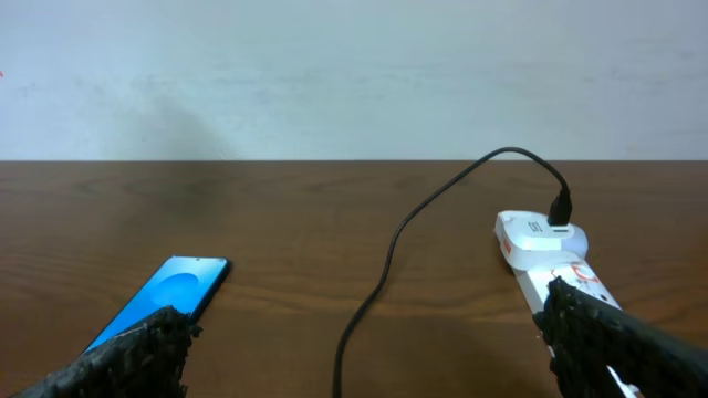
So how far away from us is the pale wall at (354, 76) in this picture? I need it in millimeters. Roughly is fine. 553 millimeters
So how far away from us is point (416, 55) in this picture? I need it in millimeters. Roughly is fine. 530 millimeters
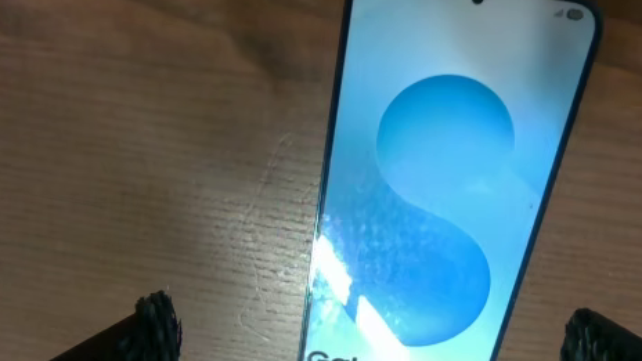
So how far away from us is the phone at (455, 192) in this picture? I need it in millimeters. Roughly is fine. 144 millimeters
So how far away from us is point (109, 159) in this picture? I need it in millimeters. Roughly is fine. 167 millimeters
